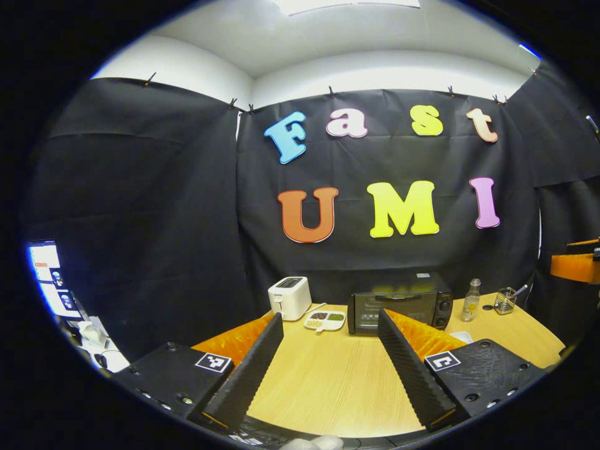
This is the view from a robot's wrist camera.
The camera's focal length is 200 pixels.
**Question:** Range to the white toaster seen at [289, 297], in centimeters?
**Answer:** 68.6 cm

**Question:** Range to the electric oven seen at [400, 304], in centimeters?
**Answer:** 48.2 cm

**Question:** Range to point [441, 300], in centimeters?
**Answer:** 42.0 cm

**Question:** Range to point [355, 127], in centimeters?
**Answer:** 89.9 cm

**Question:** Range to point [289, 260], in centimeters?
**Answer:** 96.1 cm

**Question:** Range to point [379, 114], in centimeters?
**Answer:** 86.1 cm

